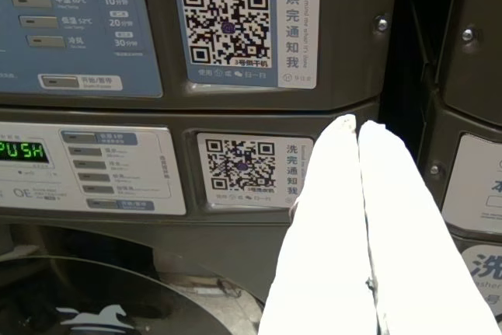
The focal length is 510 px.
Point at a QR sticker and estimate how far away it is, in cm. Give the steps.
Location: (225, 11)
Endpoints: (186, 26), (270, 26)
Span in the image = 270 - 186 = 84 px
True span: about 6.0 cm
Distance = focal length * true span / span in the image = 510 * 6.0 / 84 = 36.4 cm
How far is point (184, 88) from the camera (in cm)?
39.7
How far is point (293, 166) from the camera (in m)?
0.45
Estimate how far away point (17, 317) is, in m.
0.68
